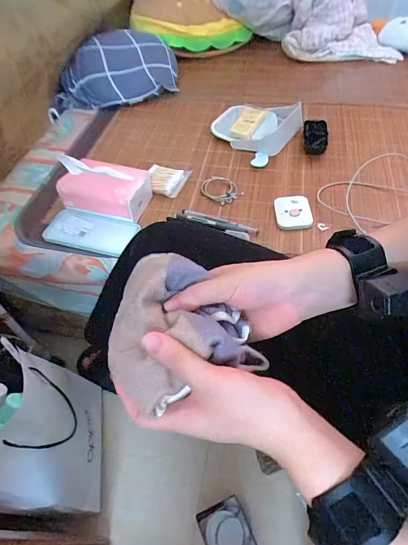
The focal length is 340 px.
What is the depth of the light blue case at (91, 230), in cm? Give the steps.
Edges: (49, 222), (129, 241)
Real size ≈ 14.8 cm
Size in pixels = sqrt((129 - 49)^2 + (241 - 222)^2) = 82 px
Distance = focal length * real size / size in pixels = 340 * 14.8 / 82 = 61.4 cm
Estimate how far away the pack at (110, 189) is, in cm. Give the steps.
Edges: (59, 179), (151, 198)
Real size ≈ 17.4 cm
Size in pixels = sqrt((151 - 59)^2 + (198 - 179)^2) = 94 px
Distance = focal length * real size / size in pixels = 340 * 17.4 / 94 = 62.9 cm
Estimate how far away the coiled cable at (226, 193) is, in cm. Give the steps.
Edges: (203, 181), (237, 198)
Real size ≈ 7.8 cm
Size in pixels = sqrt((237 - 203)^2 + (198 - 181)^2) = 38 px
Distance = focal length * real size / size in pixels = 340 * 7.8 / 38 = 69.8 cm
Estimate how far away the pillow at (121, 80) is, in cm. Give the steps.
Edges: (57, 87), (178, 64)
Real size ≈ 32.7 cm
Size in pixels = sqrt((178 - 57)^2 + (87 - 64)^2) = 123 px
Distance = focal length * real size / size in pixels = 340 * 32.7 / 123 = 90.4 cm
